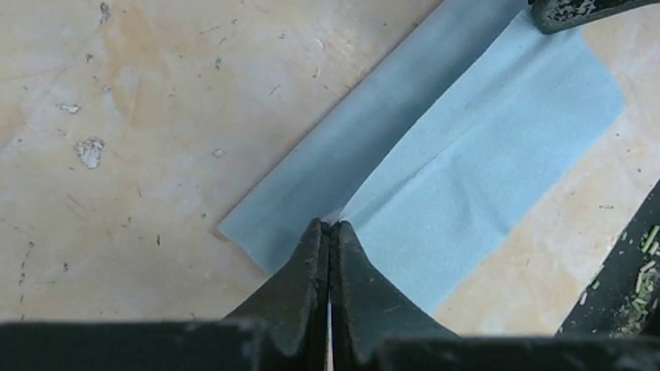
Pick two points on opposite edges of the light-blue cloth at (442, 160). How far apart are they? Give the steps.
True size: about 7.2 cm
Edge pixels: (363, 81), (510, 228)
Size in the image = sqrt((510 - 363)^2 + (228 - 81)^2) = 208 px
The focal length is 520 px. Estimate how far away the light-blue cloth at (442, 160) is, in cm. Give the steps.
Distance = focal length * true size / size in the image = 520 * 7.2 / 208 = 18.0 cm
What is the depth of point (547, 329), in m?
0.183
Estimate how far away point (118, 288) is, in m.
0.160
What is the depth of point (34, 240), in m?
0.156
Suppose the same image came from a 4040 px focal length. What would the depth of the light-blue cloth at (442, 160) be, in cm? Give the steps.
Distance = focal length * true size / size in the image = 4040 * 7.2 / 208 = 139.8 cm
